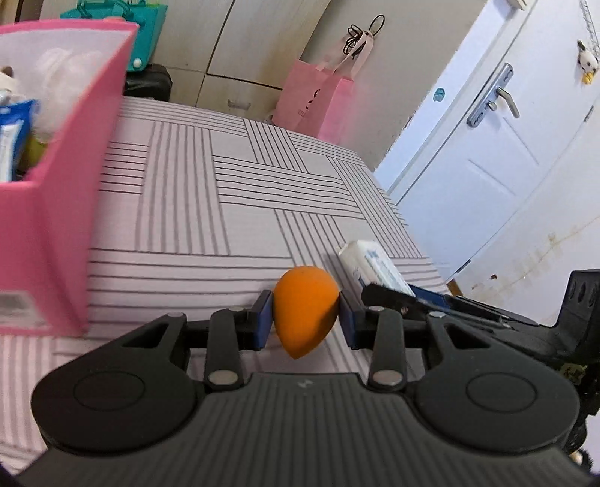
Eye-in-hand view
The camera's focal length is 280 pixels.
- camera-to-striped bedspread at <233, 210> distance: 25.0 cm
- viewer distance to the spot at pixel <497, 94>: 54.4 cm
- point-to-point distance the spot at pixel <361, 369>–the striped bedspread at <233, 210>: 17.5 cm
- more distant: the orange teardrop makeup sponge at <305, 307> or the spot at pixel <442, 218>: The spot at pixel <442, 218>
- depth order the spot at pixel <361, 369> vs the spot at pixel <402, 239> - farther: The spot at pixel <402, 239>
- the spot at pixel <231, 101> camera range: 102.9 cm
